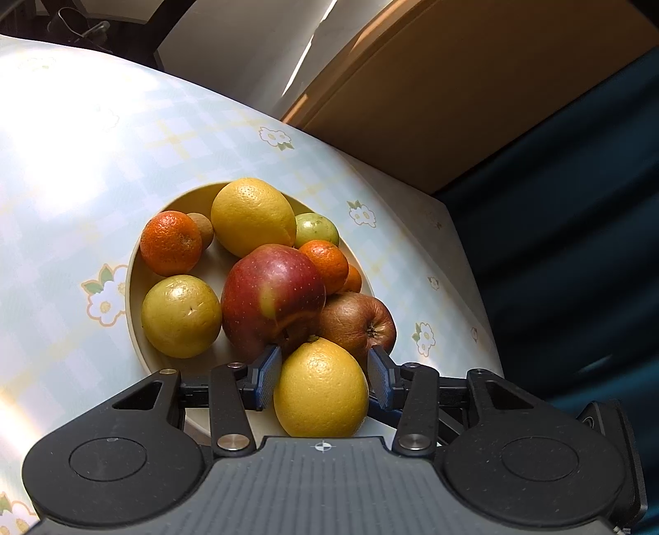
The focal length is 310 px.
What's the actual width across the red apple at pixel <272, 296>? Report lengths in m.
0.060 m
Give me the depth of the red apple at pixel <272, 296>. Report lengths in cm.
15.3 cm
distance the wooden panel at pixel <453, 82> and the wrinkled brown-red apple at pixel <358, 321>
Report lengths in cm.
36.6 cm
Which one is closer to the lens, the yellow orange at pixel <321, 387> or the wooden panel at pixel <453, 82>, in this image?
the yellow orange
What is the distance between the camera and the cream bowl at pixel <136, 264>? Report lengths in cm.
15.1 cm
